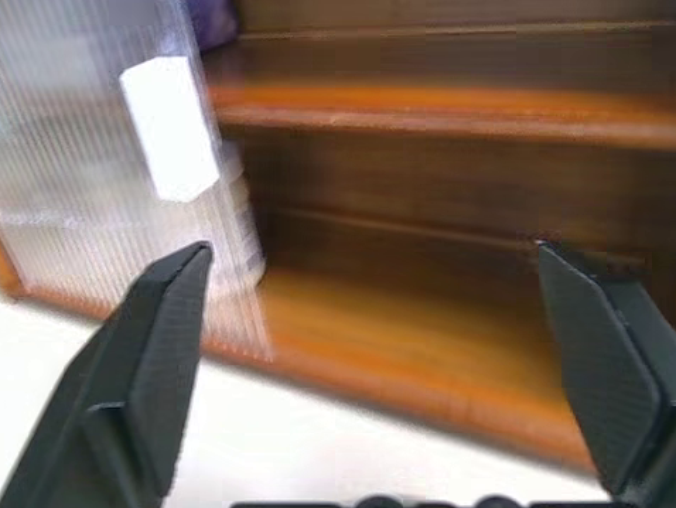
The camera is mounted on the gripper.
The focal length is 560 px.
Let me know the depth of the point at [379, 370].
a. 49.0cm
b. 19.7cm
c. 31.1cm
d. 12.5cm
c
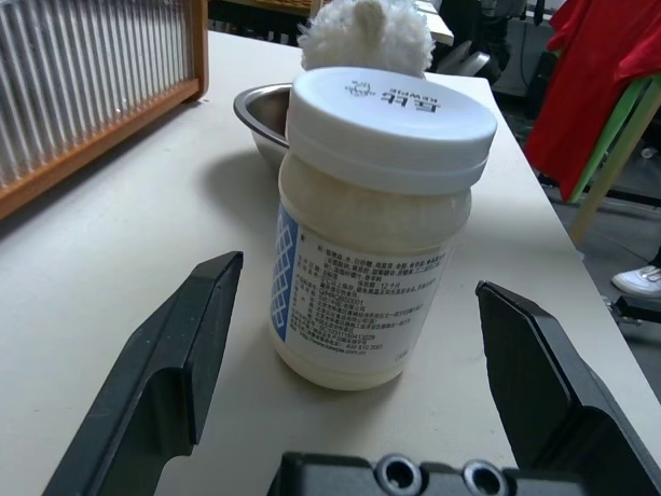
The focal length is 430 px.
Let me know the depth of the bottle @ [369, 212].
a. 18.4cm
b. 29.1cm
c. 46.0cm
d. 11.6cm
d
